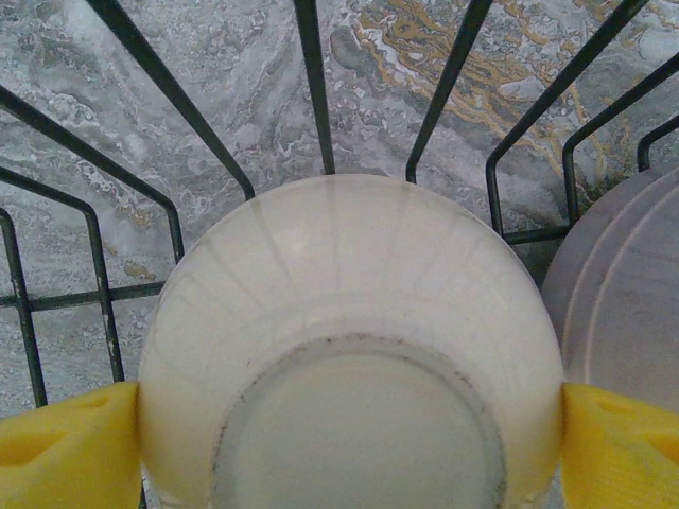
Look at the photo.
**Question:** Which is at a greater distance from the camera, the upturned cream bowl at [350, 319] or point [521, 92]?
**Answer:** Point [521, 92].

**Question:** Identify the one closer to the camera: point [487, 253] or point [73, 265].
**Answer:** Point [487, 253].

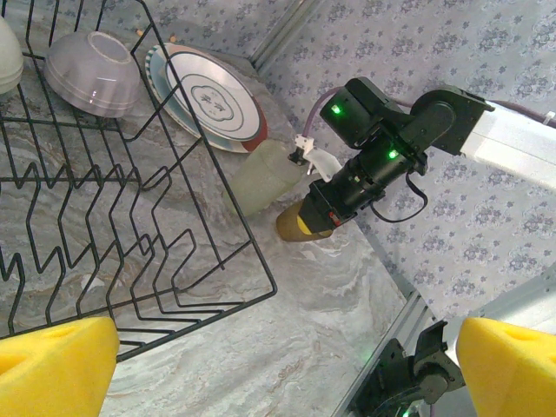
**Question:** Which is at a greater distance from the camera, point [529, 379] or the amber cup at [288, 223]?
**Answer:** The amber cup at [288, 223].

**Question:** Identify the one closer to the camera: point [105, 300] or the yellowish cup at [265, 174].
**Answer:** Point [105, 300].

